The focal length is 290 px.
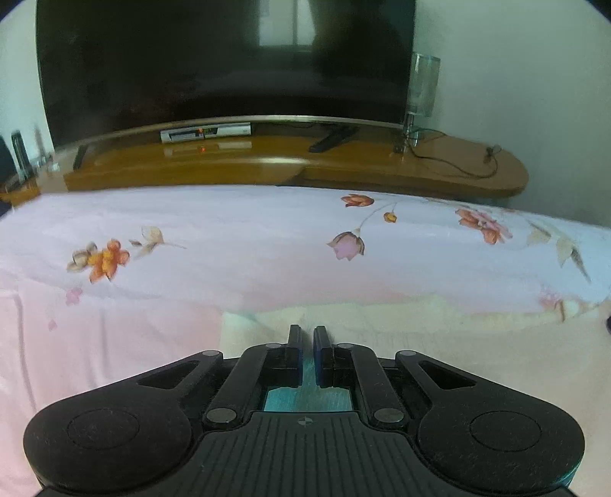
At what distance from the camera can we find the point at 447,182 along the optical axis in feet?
1.842

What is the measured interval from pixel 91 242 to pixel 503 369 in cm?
38.0

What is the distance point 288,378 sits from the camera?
101mm

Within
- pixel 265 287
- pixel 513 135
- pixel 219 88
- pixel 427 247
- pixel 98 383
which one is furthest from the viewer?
pixel 513 135

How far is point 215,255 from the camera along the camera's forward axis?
9.03 inches

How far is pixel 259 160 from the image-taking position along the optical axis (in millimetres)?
619

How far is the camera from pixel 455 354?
16.1 cm

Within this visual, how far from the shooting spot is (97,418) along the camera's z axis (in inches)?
1.89

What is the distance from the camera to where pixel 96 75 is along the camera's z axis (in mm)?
547

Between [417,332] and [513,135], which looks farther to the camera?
[513,135]

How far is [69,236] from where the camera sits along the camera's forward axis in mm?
244

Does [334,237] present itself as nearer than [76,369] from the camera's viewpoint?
No

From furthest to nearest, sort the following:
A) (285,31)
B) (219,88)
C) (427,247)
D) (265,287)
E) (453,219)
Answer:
(219,88)
(285,31)
(453,219)
(427,247)
(265,287)

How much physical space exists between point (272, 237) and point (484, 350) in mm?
194

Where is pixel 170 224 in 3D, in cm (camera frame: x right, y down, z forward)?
(-13.5, -4.0, 26.1)

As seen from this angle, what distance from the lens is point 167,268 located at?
0.708 feet

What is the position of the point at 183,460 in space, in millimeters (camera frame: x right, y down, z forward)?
(-24, 39, 43)

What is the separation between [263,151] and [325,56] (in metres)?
0.286

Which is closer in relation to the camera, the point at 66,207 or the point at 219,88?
the point at 66,207

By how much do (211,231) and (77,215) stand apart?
0.680ft

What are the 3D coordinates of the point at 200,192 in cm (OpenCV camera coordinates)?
(-12.2, -8.4, 30.9)

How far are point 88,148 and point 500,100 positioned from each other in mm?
1515

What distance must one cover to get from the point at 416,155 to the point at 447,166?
0.282 feet
